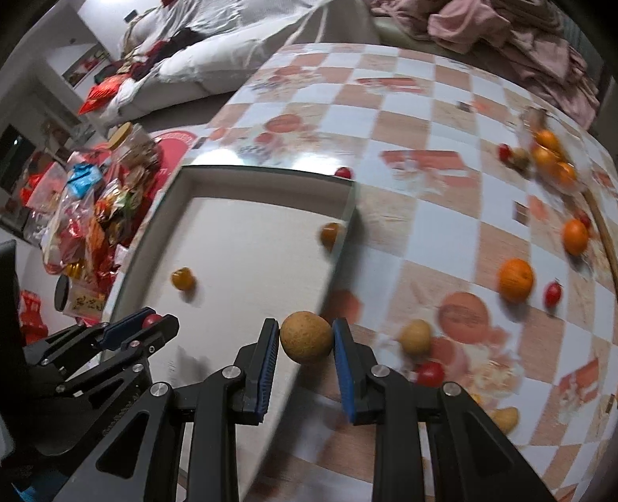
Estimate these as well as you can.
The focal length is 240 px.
Input: Tell me the distance between the camera and the round brown fruit located at [306, 338]. (Unit: m) Leave out the unit.
Output: 0.103
Input: how much behind the point at [417, 219] is the point at [155, 136]
(Unit: m) Leave out the unit.
Output: 1.201
Input: Is it the point at [254, 229] or the point at [222, 150] that's farther from the camera?
Output: point at [222, 150]
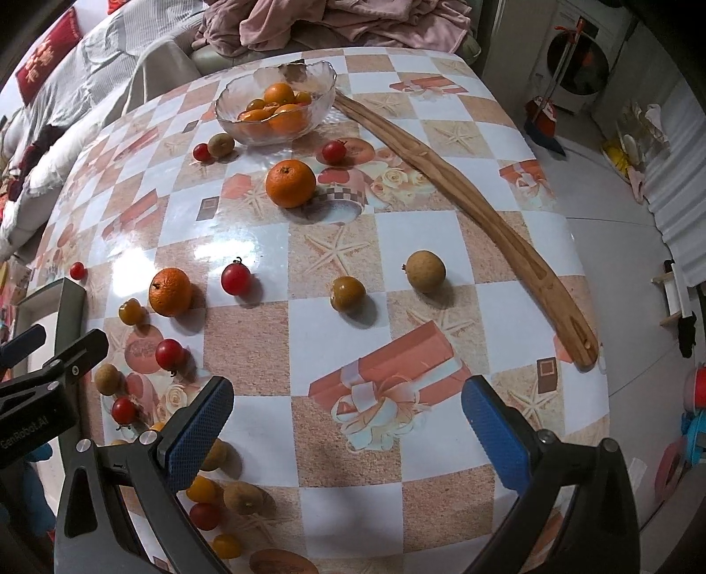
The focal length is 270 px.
Input: Tell me the distance between the camera and the long wooden stick located at [463, 203]. (Unit: m) Leave out the unit.
Output: 0.186
Input: Is it the point at [310, 262] or the point at [320, 88] that's farther from the camera?
Output: point at [320, 88]
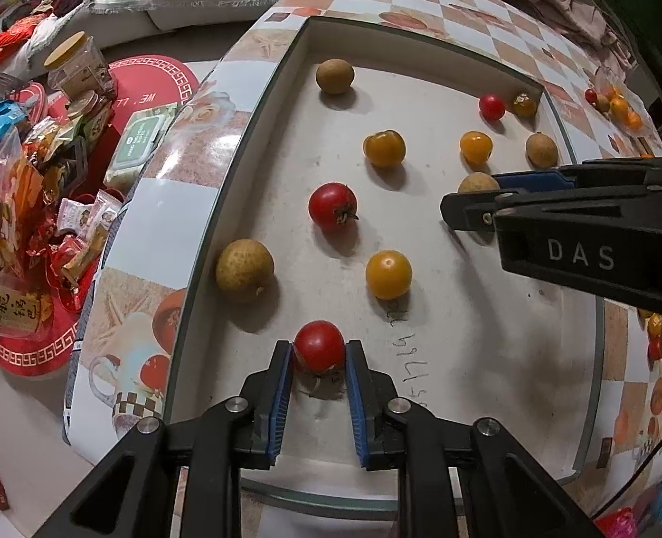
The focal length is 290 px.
Input: Tell me the distance between the camera and the pale tray located at [483, 377]. (Unit: m) Leave out the unit.
Output: 0.129
Input: Is it the red tomato located at [319, 346] or the point at [209, 202] that's farther from the camera?
Output: point at [209, 202]
